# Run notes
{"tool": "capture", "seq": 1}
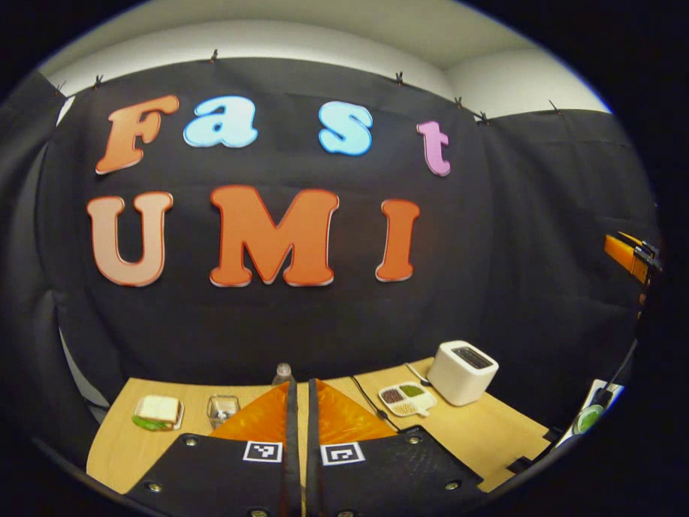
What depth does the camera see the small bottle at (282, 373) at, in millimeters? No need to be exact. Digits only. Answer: 451
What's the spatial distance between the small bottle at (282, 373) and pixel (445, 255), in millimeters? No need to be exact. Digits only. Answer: 764
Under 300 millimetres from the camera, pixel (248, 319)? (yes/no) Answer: No
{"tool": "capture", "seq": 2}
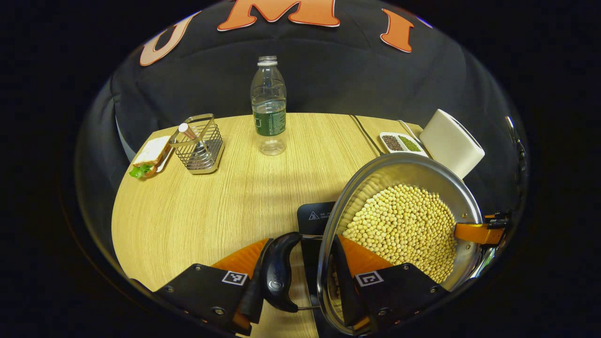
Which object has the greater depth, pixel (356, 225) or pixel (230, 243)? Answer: pixel (230, 243)
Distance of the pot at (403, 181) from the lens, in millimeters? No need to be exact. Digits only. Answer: 181
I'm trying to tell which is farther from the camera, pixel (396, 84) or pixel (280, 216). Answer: pixel (396, 84)
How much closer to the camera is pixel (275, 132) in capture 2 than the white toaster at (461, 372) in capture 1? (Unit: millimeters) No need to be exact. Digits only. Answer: 315
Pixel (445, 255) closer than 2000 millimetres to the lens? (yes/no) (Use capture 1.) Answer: Yes
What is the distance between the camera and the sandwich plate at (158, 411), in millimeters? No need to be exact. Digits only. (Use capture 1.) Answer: 315
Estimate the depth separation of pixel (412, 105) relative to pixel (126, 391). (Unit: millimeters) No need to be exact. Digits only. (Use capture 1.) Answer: 250
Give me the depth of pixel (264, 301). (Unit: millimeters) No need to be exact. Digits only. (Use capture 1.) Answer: 615
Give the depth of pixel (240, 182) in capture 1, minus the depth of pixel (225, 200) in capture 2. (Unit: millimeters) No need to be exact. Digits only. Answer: 270
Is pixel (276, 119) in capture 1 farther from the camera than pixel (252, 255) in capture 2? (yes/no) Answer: Yes
